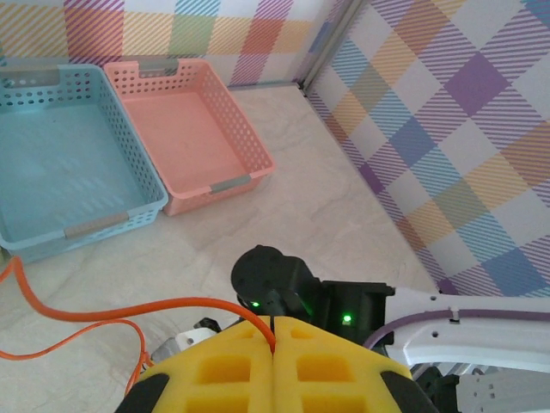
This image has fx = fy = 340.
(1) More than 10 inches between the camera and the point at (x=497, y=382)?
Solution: Yep.
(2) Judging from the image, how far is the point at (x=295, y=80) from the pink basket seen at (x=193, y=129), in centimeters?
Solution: 40.3
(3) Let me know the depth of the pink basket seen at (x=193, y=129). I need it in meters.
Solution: 0.694
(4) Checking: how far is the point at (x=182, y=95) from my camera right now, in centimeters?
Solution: 72.8
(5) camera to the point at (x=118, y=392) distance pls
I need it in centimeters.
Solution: 42.8
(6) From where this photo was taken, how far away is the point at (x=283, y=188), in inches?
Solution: 28.3
